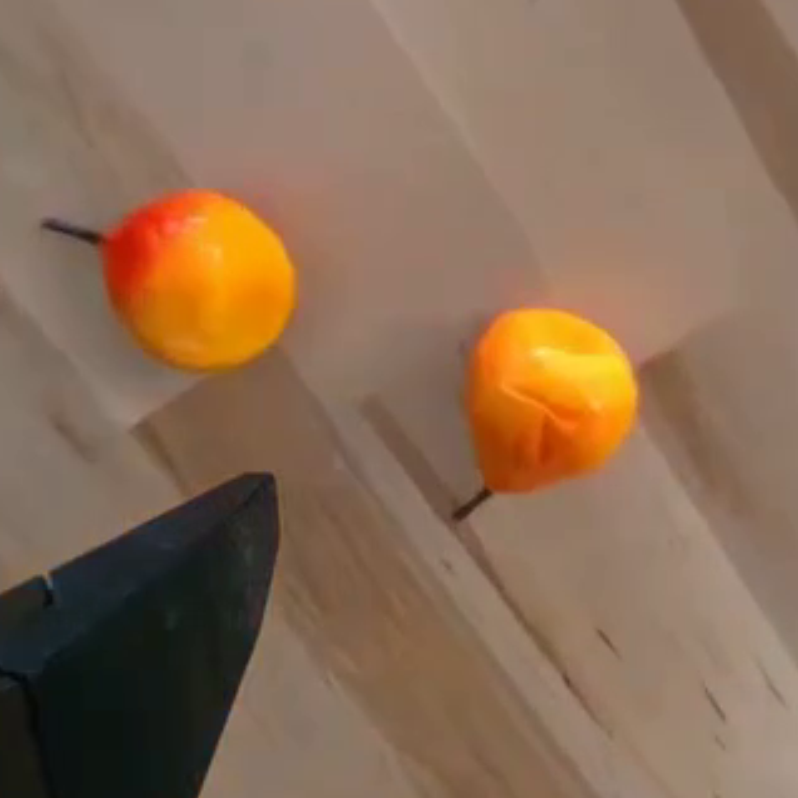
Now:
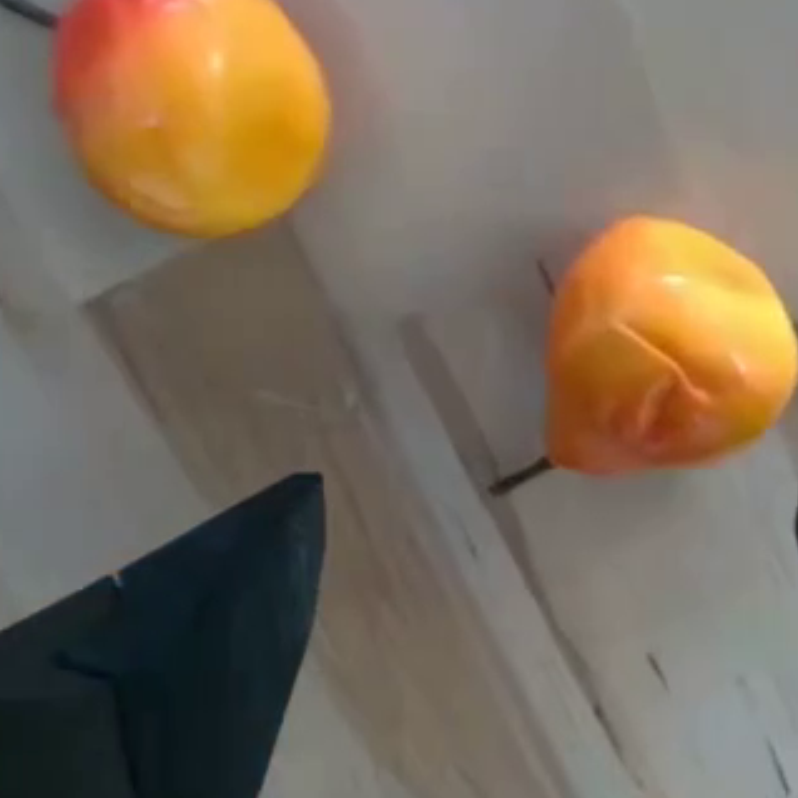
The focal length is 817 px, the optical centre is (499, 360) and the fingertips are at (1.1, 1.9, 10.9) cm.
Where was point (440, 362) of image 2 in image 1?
[399, 430]
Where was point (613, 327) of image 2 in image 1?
[501, 387]
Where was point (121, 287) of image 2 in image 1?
[157, 411]
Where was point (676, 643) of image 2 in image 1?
[615, 617]
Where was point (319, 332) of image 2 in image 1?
[308, 421]
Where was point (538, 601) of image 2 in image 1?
[505, 600]
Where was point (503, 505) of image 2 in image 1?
[464, 529]
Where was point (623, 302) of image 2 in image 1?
[506, 369]
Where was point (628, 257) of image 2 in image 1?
[508, 338]
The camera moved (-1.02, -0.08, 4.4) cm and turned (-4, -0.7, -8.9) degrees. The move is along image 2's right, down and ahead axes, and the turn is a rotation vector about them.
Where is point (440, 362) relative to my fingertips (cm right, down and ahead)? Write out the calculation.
Same point in image 1: (399, 430)
Lens distortion: small
With the camera's turn undone = (399, 430) rotated by (4, 0.7, 8.9) degrees = (404, 358)
Parallax in x = 404 - 440 = -36 px
Pixels from centre = 404 - 499 = -95 px
Depth = (focal length * move right - pixels from centre * move ahead) / parallax = (817 * (-1.02) - (-95) * 4.4) / (-36) = (-833.34 - (-418)) / (-36) = -415.34 / (-36) = 11.5 cm
Right of the camera = (x - centre x) * depth / focal length = (440 - 499) * 11.5 / 817 = -0.8 cm
Down from the camera = (y - centre y) * depth / focal length = (362 - 360) * 11.5 / 817 = 0.0 cm
From the fingertips = (right, down, depth) - fingertips = (-0.8, 0.0, 11.5) - (1.1, 1.9, 10.9) = (-1.9, -1.9, 0.6) cm
Between the fingers? maybe
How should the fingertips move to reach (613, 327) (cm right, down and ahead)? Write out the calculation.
Same point in image 1: (501, 387)
Lens distortion: small
With the camera's turn undone = (501, 387) rotated by (4, 0.7, 8.9) degrees = (511, 331)
Parallax in x = 511 - 613 = -102 px
Pixels from centre = 511 - 499 = 12 px
Depth = (focal length * move right - pixels from centre * move ahead) / parallax = (817 * (-1.02) - 12 * 4.4) / (-102) = (-833.34 - 52.8) / (-102) = -886.14 / (-102) = 8.7 cm
Right of the camera = (x - centre x) * depth / focal length = (613 - 499) * 8.7 / 817 = 1.2 cm
Down from the camera = (y - centre y) * depth / focal length = (327 - 360) * 8.7 / 817 = -0.4 cm
From the fingertips = (right, down, depth) - fingertips = (1.2, -0.4, 8.7) - (1.1, 1.9, 10.9) = (0.1, -2.3, -2.2) cm
Between the fingers? no
